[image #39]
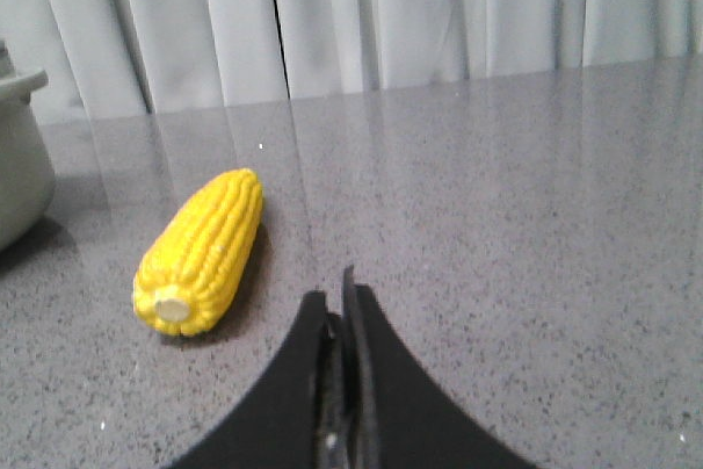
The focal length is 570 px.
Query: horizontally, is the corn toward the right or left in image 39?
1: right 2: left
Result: 2
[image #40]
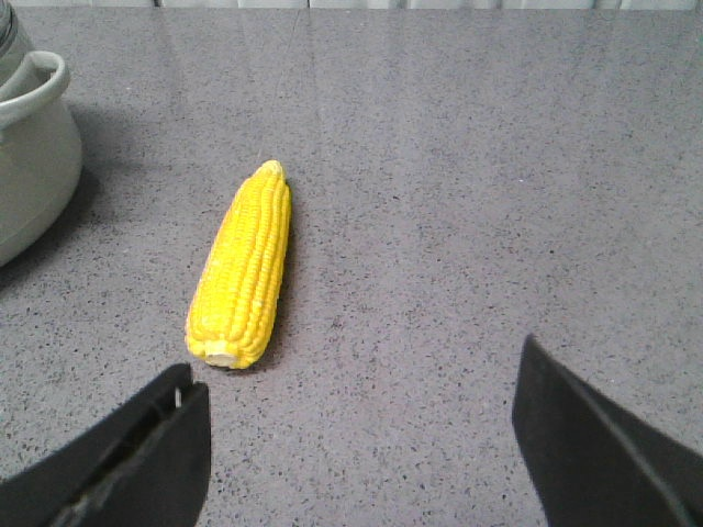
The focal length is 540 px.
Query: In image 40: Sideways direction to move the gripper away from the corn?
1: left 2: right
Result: 2
